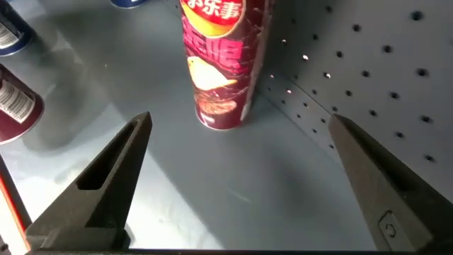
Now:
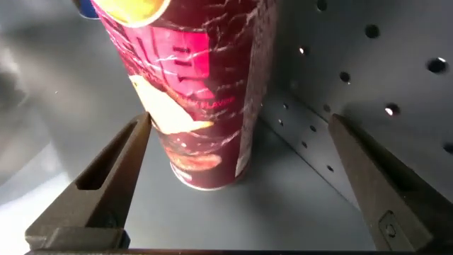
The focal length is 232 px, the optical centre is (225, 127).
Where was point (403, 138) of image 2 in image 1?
[332, 91]
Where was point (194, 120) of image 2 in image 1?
[227, 79]
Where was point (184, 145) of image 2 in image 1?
[217, 95]
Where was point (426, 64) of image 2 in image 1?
[336, 54]
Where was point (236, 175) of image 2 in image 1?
[241, 119]
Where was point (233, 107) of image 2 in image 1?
[246, 72]
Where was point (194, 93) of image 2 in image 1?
[231, 65]
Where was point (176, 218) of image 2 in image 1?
[203, 147]
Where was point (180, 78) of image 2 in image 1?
[226, 59]
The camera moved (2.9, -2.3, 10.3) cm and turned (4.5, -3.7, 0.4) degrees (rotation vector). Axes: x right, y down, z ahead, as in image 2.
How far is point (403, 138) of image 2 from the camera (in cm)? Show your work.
Same point in image 1: (332, 91)
Lens distortion: small
Corrected for the turn = (332, 91) rotated by (-4.5, 3.7, -0.4) degrees = (349, 108)
Disparity in x = 349 - 403 = -54 px
Pixels from centre = 349 - 225 = 124 px
Depth = (focal length * move right - pixels from centre * move ahead) / disparity = (232 * 2.9 - 124 * 10.3) / (-54) = (672.8 - 1277.2) / (-54) = -604.4 / (-54) = 11.2 cm
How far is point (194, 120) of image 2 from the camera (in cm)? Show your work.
Same point in image 1: (227, 79)
Lens distortion: small
Corrected for the turn = (227, 79) rotated by (-4.5, 3.7, -0.4) degrees = (242, 98)
Disparity in x = 242 - 194 = 48 px
Pixels from centre = 242 - 225 = 17 px
Depth = (focal length * move right - pixels from centre * move ahead) / disparity = (232 * 2.9 - 17 * 10.3) / 48 = (672.8 - 175.1) / 48 = 497.7 / 48 = 10.4 cm
